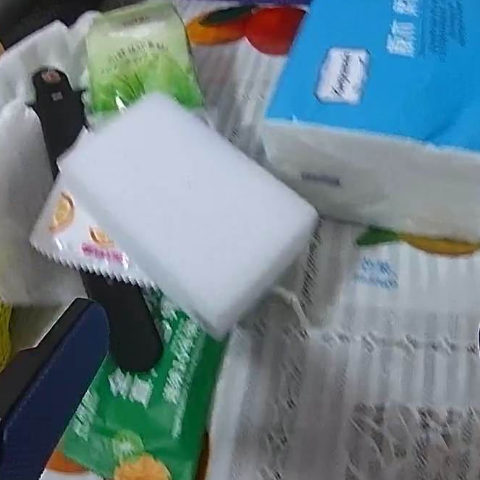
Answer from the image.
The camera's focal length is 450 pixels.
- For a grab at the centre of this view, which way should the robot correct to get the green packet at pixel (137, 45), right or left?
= left
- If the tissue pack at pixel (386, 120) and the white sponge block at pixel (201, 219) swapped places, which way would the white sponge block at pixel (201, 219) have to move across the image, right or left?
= right
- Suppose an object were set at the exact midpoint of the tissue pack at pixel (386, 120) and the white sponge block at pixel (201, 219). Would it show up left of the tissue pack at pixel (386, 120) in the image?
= yes
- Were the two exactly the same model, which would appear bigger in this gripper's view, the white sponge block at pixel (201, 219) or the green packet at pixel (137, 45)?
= the white sponge block
